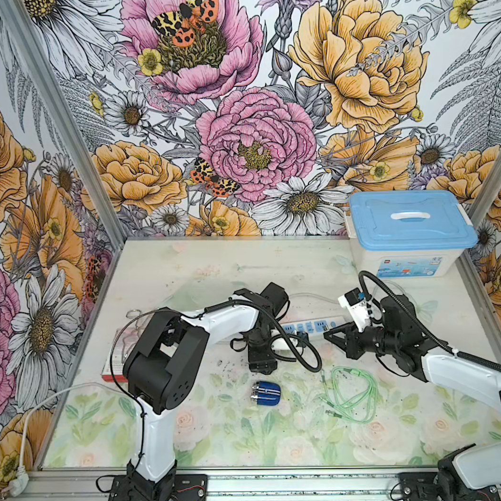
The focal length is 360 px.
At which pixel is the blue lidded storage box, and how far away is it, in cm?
(392, 234), 101.6 cm
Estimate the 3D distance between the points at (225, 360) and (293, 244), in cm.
48.4
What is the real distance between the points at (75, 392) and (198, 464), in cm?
36.7
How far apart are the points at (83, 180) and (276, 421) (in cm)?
86.1
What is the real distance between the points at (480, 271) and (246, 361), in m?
0.826
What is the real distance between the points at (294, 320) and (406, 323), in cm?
38.5
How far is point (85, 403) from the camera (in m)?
0.879
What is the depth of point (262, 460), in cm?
80.2
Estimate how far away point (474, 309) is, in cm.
106.1
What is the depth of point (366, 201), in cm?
110.3
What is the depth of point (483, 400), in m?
0.539
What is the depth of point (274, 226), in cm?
125.2
